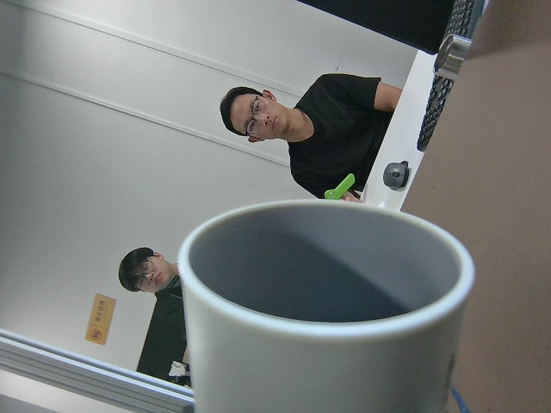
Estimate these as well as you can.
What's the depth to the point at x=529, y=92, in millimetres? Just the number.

365

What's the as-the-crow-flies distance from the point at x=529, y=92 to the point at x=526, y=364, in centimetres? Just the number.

24.2

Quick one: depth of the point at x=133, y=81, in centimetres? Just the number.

244.8

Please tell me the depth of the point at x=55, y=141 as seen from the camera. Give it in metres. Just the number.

2.578

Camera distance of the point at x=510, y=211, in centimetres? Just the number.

33.7

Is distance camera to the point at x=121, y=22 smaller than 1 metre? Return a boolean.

false

